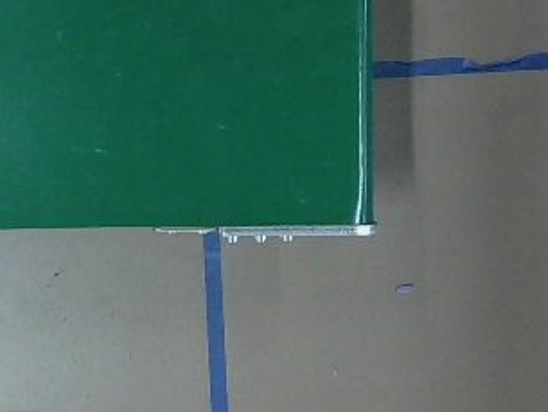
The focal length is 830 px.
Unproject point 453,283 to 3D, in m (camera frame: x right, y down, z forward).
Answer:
(0.108, 0.046, 0.516)

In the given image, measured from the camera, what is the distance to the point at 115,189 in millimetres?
418

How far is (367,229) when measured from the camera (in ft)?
1.396

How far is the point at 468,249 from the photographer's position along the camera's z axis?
51.3cm

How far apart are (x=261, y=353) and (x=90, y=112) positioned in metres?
0.189

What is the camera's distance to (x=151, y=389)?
20.17 inches

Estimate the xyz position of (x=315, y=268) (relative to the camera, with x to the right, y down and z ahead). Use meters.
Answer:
(0.025, 0.037, 0.508)

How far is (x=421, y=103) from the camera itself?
497 millimetres

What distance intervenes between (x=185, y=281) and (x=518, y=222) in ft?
0.668

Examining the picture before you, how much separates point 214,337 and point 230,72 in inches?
6.87

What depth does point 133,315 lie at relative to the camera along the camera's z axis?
50.4cm

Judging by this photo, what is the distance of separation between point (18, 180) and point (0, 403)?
164 mm

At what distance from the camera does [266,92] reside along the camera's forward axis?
417 millimetres

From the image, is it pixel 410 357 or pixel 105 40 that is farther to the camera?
pixel 410 357

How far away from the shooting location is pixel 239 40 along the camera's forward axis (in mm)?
413

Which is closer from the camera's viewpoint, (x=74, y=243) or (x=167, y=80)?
(x=167, y=80)

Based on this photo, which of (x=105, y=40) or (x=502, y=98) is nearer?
(x=105, y=40)

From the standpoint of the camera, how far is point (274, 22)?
412 mm

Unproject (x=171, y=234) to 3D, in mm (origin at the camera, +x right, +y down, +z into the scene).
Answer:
(-61, 17, 498)
